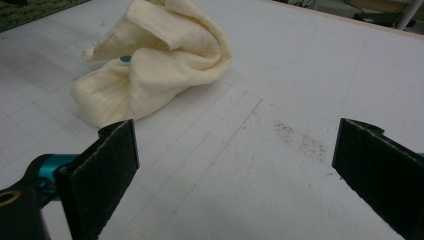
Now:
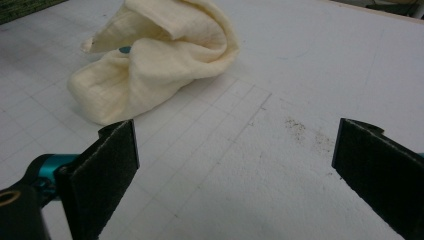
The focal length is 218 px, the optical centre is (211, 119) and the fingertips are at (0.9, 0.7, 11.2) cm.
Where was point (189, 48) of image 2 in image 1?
[185, 57]
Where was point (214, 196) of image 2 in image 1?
[209, 194]
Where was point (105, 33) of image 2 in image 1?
[106, 43]
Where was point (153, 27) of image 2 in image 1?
[152, 38]
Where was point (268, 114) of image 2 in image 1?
[259, 118]
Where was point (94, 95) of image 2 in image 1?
[96, 101]
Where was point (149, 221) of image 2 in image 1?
[149, 217]
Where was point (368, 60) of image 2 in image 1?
[351, 68]
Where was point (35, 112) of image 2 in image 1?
[38, 117]
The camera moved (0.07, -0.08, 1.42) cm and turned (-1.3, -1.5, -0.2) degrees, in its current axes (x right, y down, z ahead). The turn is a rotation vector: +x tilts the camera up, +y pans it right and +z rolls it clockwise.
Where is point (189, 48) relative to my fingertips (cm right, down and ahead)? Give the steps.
Same point in image 1: (185, 57)
Lens distortion: small
Without the rotation = (185, 57) rotated by (1.3, 1.5, 0.2) degrees = (191, 52)
Shift in y = 52 - 48 = 4 px, too small to triangulate
Estimated depth: about 19.4 cm
Right of the camera = (x - centre x) * depth / focal length = (189 - 211) * 19.4 / 218 = -2.0 cm
Down from the camera = (y - centre y) * depth / focal length = (48 - 119) * 19.4 / 218 = -6.3 cm
Offset = (right, down, depth) - fingertips = (-2.0, -6.3, 19.4) - (0.9, 0.7, 11.2) = (-2.9, -7.0, 8.2) cm
Between the fingers? no
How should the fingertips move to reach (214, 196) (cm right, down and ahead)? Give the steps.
Same point in image 1: (209, 194)
Lens distortion: small
Without the rotation = (209, 194) rotated by (1.3, 1.5, 0.2) degrees = (214, 189)
Shift in y = 189 - 196 = -7 px, too small to triangulate
Estimated depth: about 14.9 cm
Right of the camera = (x - centre x) * depth / focal length = (214 - 211) * 14.9 / 218 = 0.2 cm
Down from the camera = (y - centre y) * depth / focal length = (196 - 119) * 14.9 / 218 = 5.3 cm
Offset = (right, down, depth) - fingertips = (0.2, 5.3, 14.9) - (0.9, 0.7, 11.2) = (-0.7, 4.6, 3.7) cm
Between the fingers? no
